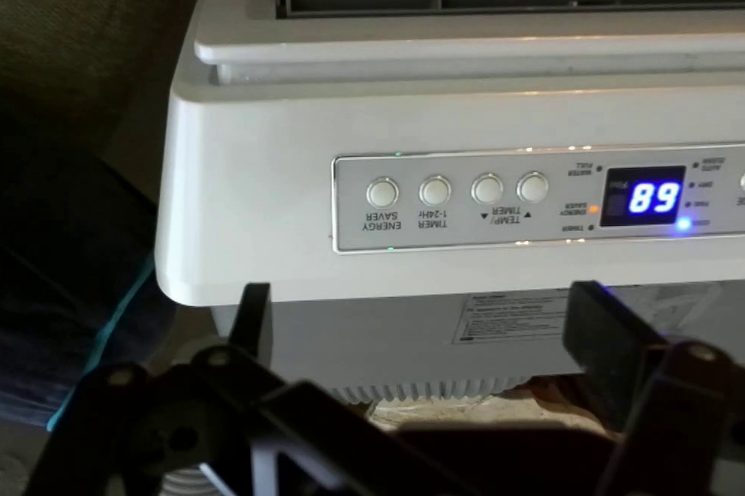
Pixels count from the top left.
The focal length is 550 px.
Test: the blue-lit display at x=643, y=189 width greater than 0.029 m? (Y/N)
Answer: Y.
